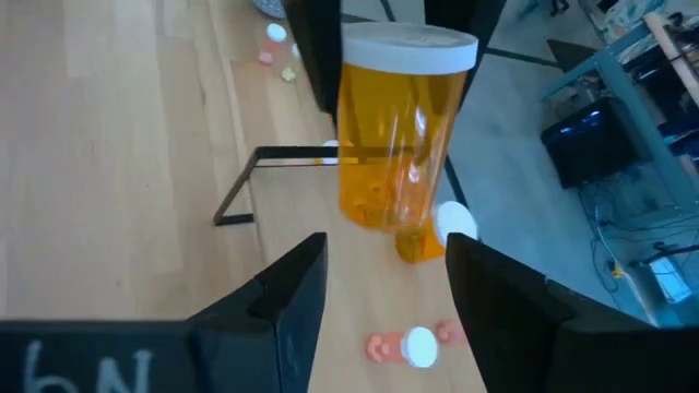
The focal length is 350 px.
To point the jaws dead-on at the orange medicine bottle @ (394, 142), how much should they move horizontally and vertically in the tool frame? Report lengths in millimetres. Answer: 5 mm to the right, 31 mm up.
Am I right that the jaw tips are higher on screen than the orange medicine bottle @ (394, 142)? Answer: No.
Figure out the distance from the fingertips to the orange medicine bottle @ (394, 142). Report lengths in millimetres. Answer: 37 mm.
